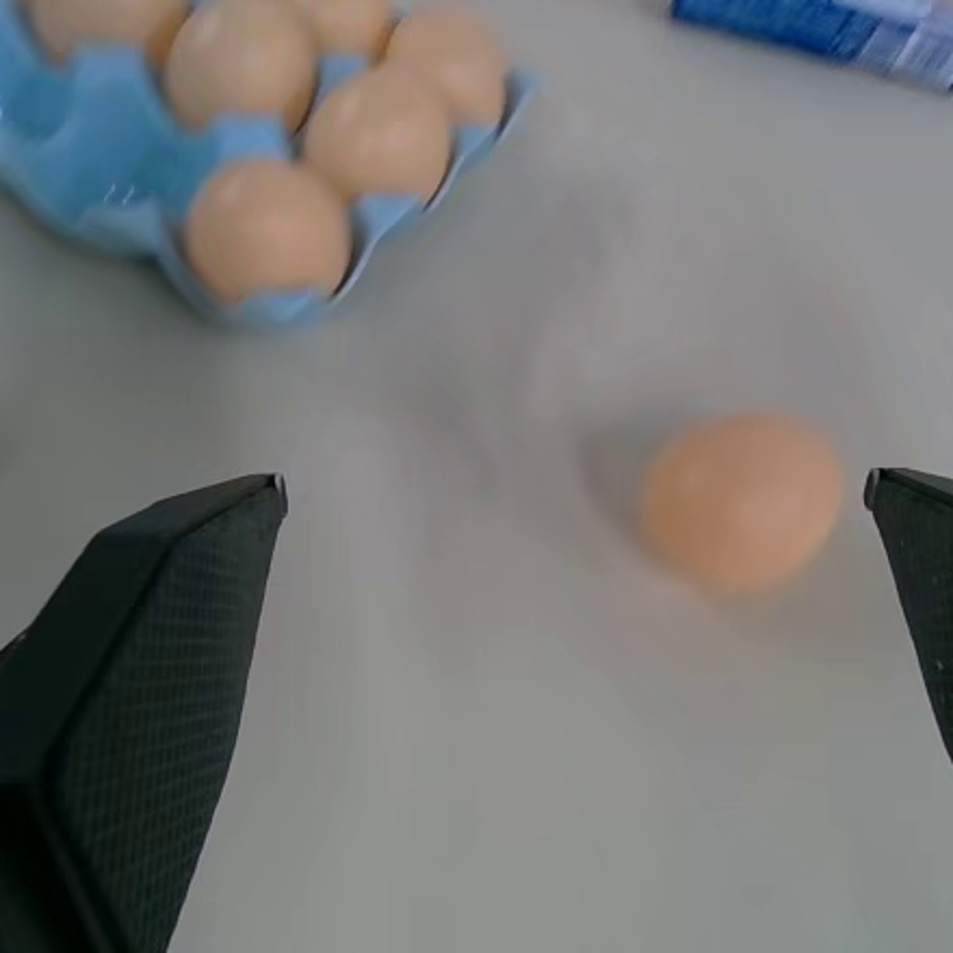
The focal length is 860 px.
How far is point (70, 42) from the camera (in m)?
0.267
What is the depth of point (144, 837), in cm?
6.5
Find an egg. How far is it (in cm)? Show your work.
Pixel: (263, 222)
Opposite edges: (184, 235), (348, 223)
Apparent span = √((348 - 184)² + (235 - 223)²) = 164 px
Physical span ≈ 4.3 cm
Distance = focal length · physical span / apparent span = 860 · 4.3 / 164 = 22.5 cm
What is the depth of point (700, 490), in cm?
19.7
